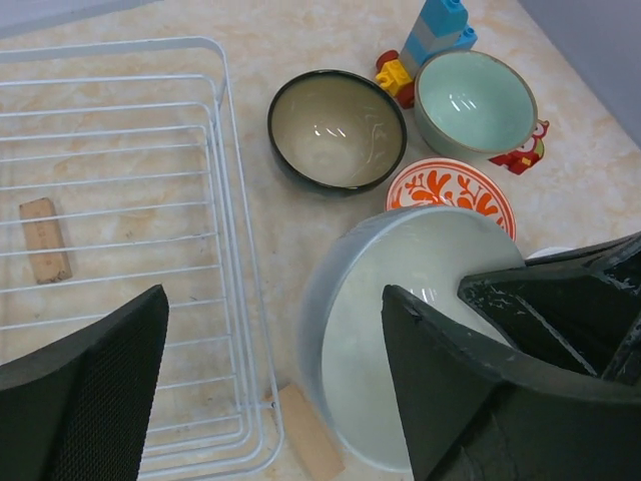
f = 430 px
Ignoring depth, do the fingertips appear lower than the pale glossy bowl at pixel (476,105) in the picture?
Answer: Yes.
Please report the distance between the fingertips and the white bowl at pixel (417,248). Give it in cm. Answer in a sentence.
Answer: From the end effector fingertips to the white bowl at pixel (417,248) it is 9.7 cm.
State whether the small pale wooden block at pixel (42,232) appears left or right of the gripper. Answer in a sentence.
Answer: Compared with the jaws, the small pale wooden block at pixel (42,232) is off to the left.
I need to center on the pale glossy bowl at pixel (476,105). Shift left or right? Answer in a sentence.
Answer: The lateral correction needed for the pale glossy bowl at pixel (476,105) is to the right.
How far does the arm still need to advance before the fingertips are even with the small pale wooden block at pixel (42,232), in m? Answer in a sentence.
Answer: Along where the gripper points, the separation between its tips and the small pale wooden block at pixel (42,232) is 0.161 m.
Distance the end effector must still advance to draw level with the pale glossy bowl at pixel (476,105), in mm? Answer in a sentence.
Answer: Measured along the approach axis, the fingertips are short of the pale glossy bowl at pixel (476,105) by 313 mm.
